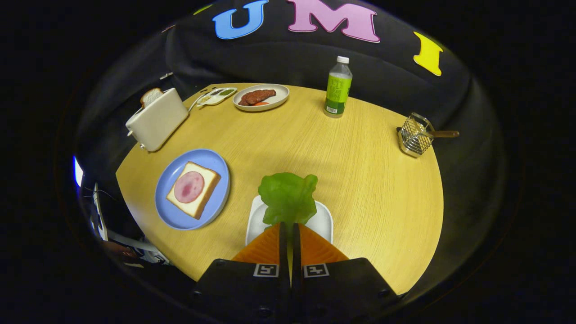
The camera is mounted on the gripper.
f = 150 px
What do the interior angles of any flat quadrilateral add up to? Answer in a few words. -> 360 degrees
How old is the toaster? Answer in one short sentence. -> I can't tell the toaster's age from a photo.
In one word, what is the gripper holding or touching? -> Lettuce
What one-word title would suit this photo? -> Sandwich-making
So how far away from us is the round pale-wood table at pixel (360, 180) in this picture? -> 28.3 cm, roughly.
